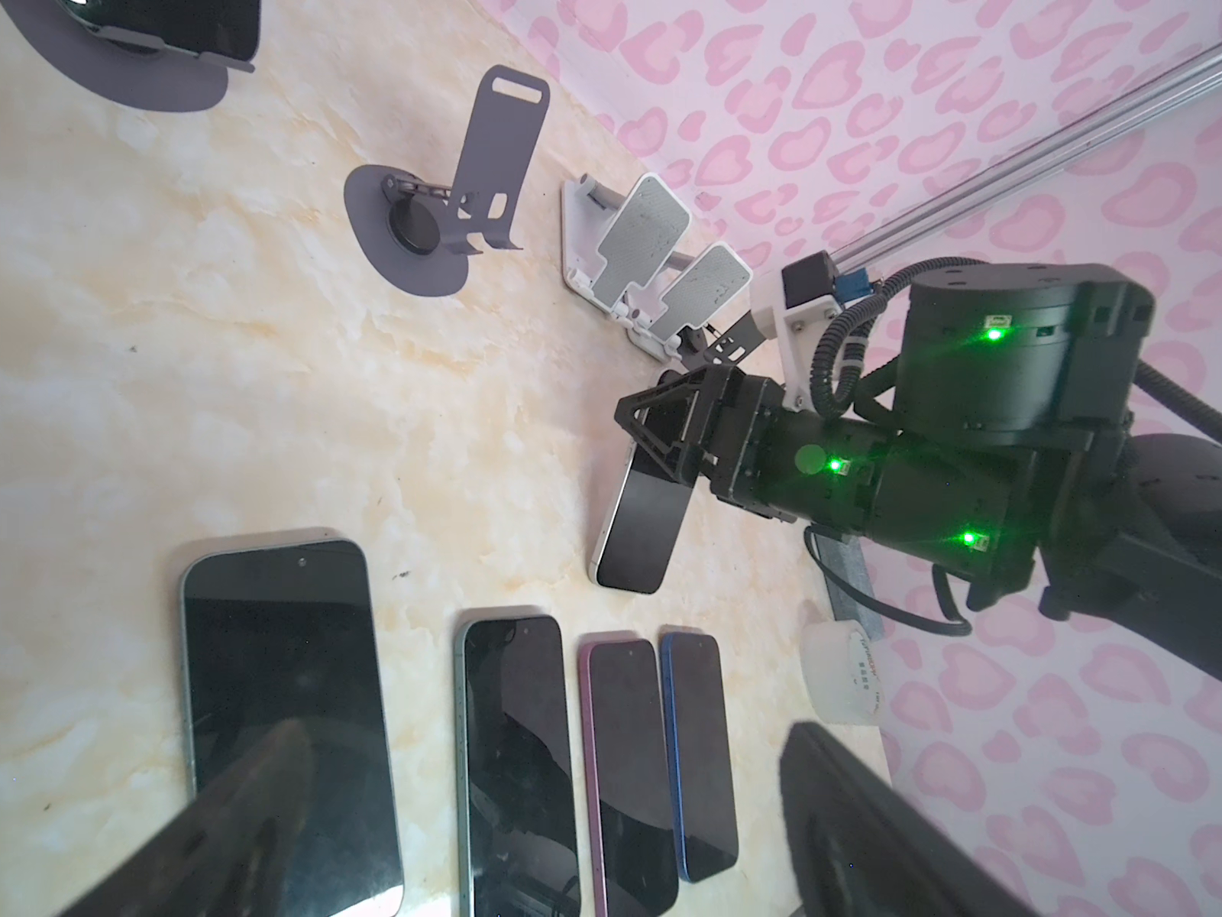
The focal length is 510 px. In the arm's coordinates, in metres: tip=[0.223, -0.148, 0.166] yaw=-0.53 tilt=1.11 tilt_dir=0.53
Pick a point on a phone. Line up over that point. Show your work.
Phone: pixel (514, 759)
Going straight down, the gripper lands at: (259, 729)
Gap right in the image ≈ 0.122 m
Gap up in the image ≈ -0.015 m
Image right, in the arm's axes = (cos(yaw), sin(yaw)) = (cos(-0.53), sin(-0.53)) = (0.863, -0.506)
Image up, in the arm's axes = (-sin(yaw), cos(yaw)) = (0.506, 0.863)
Move = gap right * image right + gap up * image up = 0.122 * (0.863, -0.506) + (-0.015) * (0.506, 0.863) = (0.098, -0.075) m
Goal = tip + move = (0.223, -0.148) + (0.098, -0.075) = (0.321, -0.223) m
Length of the move = sqrt(0.098^2 + (-0.075)^2) = 0.123 m
Lined up already (within 0.02 m)? 0.123 >= 0.02, so no
